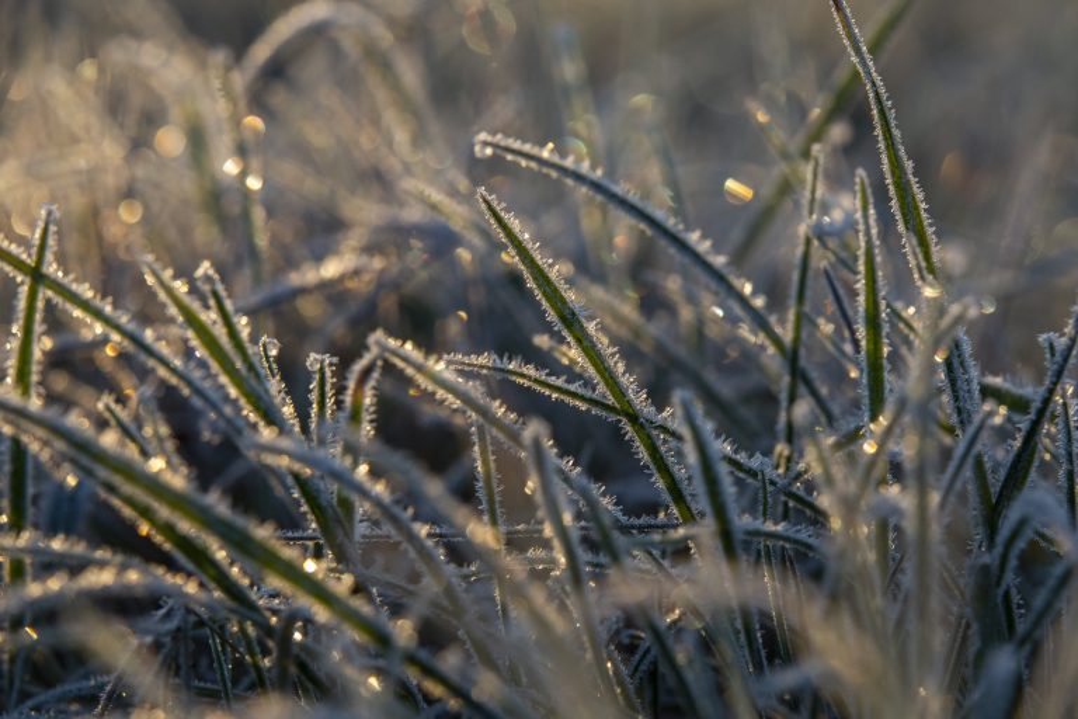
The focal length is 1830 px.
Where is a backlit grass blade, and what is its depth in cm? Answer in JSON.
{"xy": [657, 229], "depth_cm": 20.6}
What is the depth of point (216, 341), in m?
0.190
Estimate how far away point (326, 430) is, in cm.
18.7
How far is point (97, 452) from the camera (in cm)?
16.4
